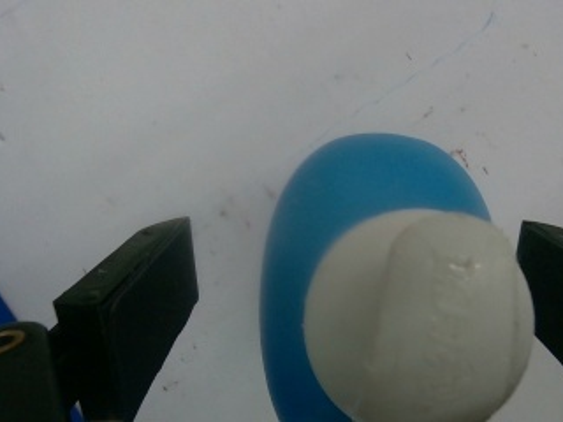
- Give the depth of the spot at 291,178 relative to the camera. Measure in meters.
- Depth: 0.234 m.
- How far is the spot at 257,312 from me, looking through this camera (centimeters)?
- About 24.2 cm.
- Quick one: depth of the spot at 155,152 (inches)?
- That's 9.8 in.
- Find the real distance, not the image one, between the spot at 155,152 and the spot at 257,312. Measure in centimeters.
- The distance is about 12.0 cm.
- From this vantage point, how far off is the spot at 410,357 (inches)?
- Around 1.7 in.
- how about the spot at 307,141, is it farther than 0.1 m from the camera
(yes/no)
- yes
